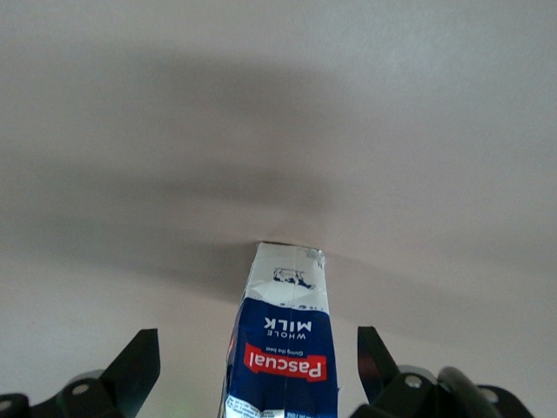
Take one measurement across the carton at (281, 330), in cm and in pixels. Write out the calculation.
True size: about 7.3 cm
Endpoints: (233, 330), (331, 330)
Size in the image = 331 - 233 = 98 px
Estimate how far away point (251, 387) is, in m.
0.202
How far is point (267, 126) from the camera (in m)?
0.323
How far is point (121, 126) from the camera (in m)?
0.337
